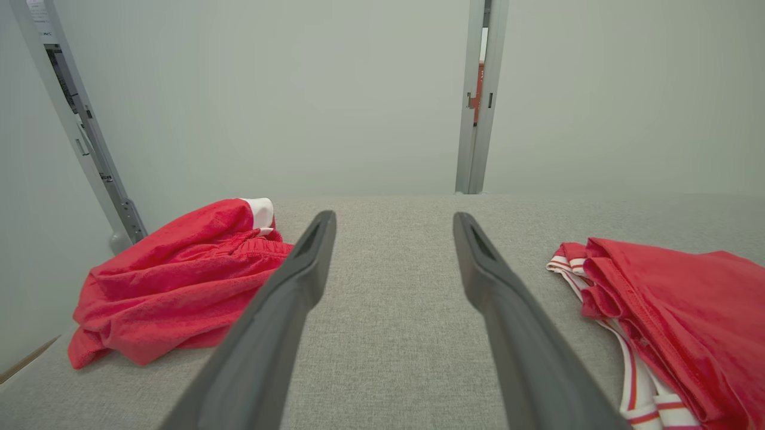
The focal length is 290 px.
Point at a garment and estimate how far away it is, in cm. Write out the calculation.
Position in the image: (165, 296)
Endpoints: (69, 345), (281, 239)
Apparent size = sqrt((281 - 69)**2 + (345 - 239)**2) = 237 px
Physical size ~ 19.7 cm
Distance from the camera = focal length * physical size / apparent size = 290 * 19.7 / 237 = 24.1 cm
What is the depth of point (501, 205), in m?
0.447
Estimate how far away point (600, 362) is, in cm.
21.6
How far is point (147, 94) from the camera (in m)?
0.709
